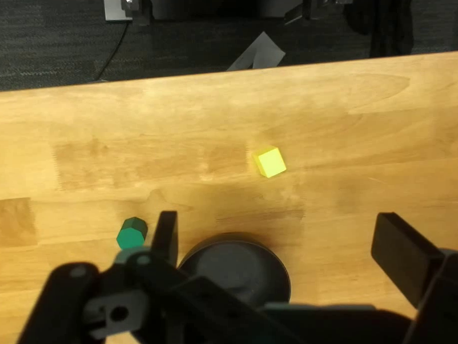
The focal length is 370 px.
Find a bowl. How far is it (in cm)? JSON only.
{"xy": [244, 270], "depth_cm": 57.6}
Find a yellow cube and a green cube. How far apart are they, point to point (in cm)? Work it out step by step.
Yellow cube: at (271, 162), depth ≈ 50.2 cm
Green cube: at (131, 233), depth ≈ 51.3 cm
Offset in the image plane ≈ 21.8 cm
Depth offset = 51.3 - 50.2 = 1.1 cm
Total distance = √(offset in the image plane² + depth offset²) = √(21.8² + 1.1²) = 21.8 cm
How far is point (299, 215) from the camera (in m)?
0.551
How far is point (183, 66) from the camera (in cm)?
127.3
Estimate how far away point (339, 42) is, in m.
1.271
